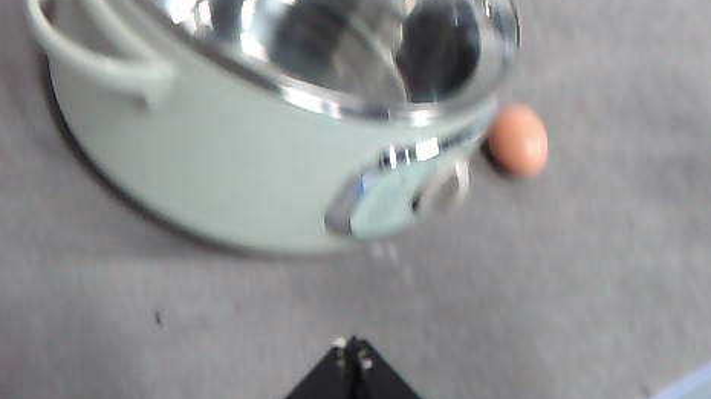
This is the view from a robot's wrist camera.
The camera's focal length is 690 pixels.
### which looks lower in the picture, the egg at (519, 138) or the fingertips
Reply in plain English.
The fingertips are lower in the picture.

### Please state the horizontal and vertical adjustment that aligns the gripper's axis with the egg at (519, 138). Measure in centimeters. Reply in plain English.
In the tool frame, pointing the fingers straight at the egg at (519, 138) calls for a shift of 13 centimeters to the right and 5 centimeters down.

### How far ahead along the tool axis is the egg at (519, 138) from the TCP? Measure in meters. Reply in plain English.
To be level with the egg at (519, 138), the gripper must still advance 0.41 meters.

